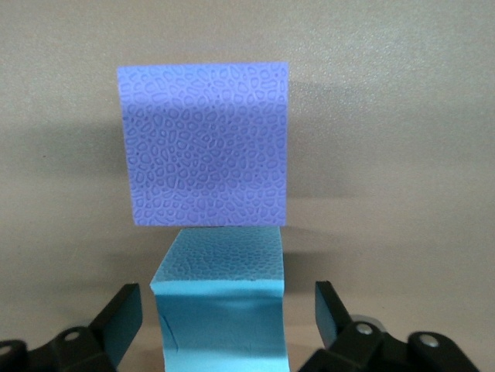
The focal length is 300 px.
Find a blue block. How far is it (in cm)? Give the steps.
Location: (217, 284)
Edge pixels: (157, 304), (281, 297)
Size in the image = sqrt((281 - 157)^2 + (304 - 297)^2) = 124 px
Physical size ≈ 5.1 cm
Distance = focal length * physical size / size in the image = 300 * 5.1 / 124 = 12.3 cm
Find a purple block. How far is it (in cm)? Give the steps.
Location: (205, 125)
Edge pixels: (203, 64), (203, 225)
Size in the image = 225 - 64 = 161 px
Physical size ≈ 5.8 cm
Distance = focal length * physical size / size in the image = 300 * 5.8 / 161 = 10.8 cm
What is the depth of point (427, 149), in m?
0.162
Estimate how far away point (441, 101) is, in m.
0.156
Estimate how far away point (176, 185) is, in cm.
11.1
